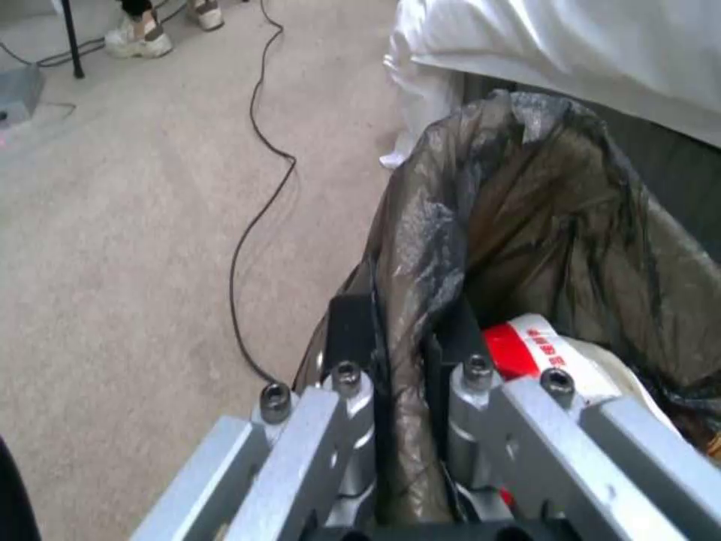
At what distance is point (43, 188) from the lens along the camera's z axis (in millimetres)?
978

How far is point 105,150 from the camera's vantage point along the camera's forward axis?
1062 mm

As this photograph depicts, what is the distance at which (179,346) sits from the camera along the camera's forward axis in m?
0.670

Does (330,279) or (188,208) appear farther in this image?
(188,208)

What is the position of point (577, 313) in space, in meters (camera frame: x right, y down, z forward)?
(0.122, 0.017, 0.206)

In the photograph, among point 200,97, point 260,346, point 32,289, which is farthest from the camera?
point 200,97

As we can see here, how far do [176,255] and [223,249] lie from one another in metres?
0.103

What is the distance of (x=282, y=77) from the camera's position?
123.6 cm

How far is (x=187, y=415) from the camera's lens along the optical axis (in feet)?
1.950

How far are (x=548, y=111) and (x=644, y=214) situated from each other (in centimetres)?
6.6

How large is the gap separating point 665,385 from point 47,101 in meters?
1.723

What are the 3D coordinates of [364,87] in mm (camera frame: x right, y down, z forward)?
(14, -438, 1148)

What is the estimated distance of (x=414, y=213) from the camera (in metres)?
0.137

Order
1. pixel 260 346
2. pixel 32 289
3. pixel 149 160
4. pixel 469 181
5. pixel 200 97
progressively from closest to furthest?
1. pixel 469 181
2. pixel 260 346
3. pixel 32 289
4. pixel 149 160
5. pixel 200 97

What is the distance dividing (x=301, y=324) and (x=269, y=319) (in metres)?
0.064

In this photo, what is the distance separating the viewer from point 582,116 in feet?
0.562

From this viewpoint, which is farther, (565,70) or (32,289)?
(32,289)

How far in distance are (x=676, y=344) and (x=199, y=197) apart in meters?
0.929

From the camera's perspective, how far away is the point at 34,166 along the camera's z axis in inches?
41.04

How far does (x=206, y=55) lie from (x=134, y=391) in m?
1.088

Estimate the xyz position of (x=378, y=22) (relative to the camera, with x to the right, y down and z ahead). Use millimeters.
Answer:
(70, -737, 1432)

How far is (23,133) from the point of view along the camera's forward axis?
1151mm

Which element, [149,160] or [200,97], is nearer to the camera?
[149,160]
